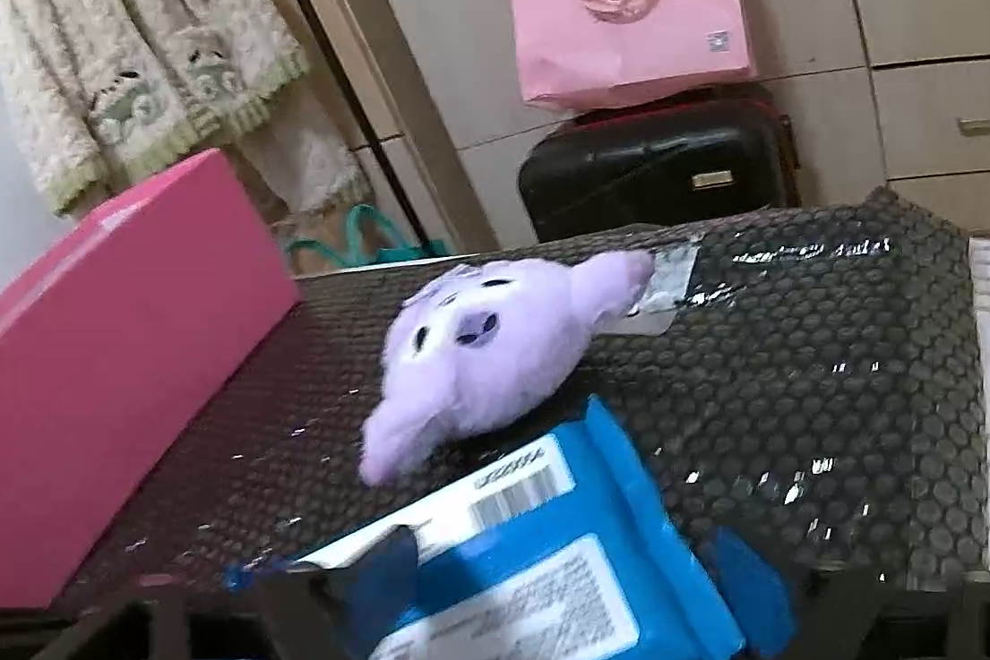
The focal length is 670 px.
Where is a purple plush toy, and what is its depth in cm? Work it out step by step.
Location: (486, 342)
Edge pixels: (372, 413), (634, 251)
Apparent size = sqrt((634 - 372)^2 + (413 - 251)^2) = 308 px
Physical size: about 9.6 cm
Depth = focal length * physical size / apparent size = 670 * 9.6 / 308 = 20.9 cm
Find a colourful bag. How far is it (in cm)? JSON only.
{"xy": [625, 3], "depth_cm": 74.8}
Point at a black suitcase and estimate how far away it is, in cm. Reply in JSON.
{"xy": [700, 152], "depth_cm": 76.0}
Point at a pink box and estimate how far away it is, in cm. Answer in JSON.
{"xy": [13, 451], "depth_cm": 22.8}
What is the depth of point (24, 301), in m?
0.371
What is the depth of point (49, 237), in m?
1.252
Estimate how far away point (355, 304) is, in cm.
35.2
